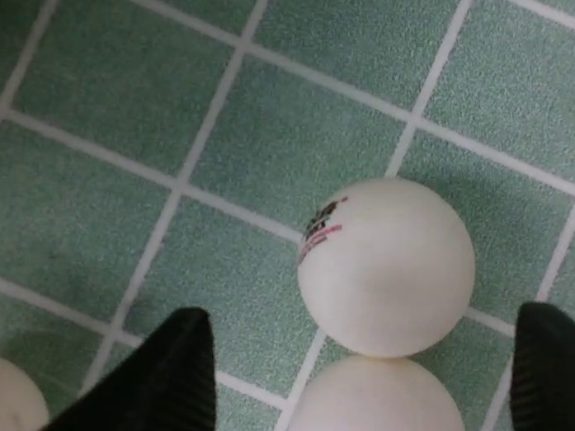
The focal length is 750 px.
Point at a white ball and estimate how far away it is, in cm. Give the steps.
Position in the image: (384, 251)
Endpoints: (333, 338), (440, 198)
Apparent size = √((440 - 333)² + (338 - 198)²) = 176 px
Real size ≈ 3.8 cm
Distance = focal length × real size / apparent size = 750 × 3.8 / 176 = 16.2 cm
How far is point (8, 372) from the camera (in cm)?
16.5
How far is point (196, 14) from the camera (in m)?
0.189
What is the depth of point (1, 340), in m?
0.183
